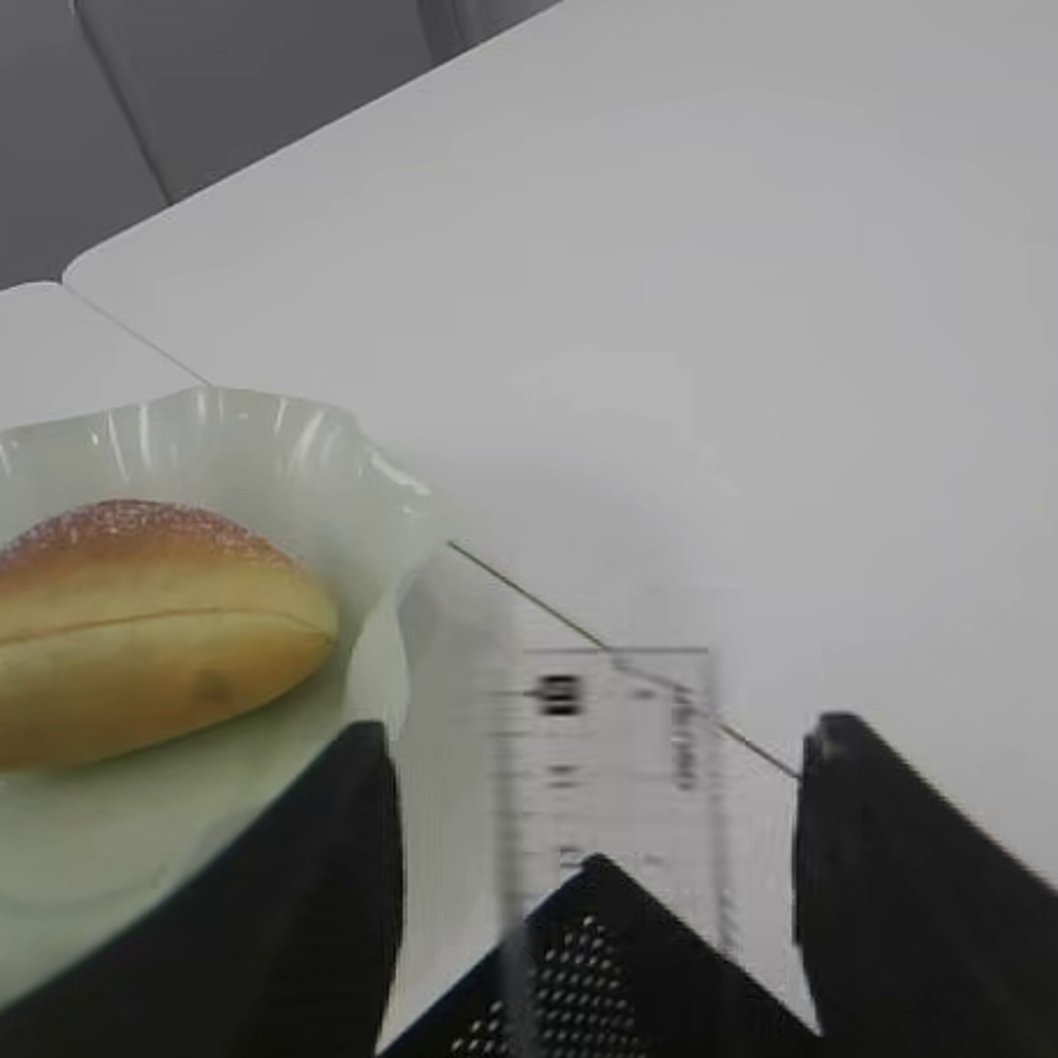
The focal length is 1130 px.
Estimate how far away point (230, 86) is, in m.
1.174
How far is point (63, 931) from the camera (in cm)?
29.5
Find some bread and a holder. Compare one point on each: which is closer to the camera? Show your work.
Bread: pixel (114, 628), depth: about 29.9 cm
Holder: pixel (621, 1019), depth: about 16.5 cm
Depths: 16.5 < 29.9
Answer: holder
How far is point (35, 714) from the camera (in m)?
0.300
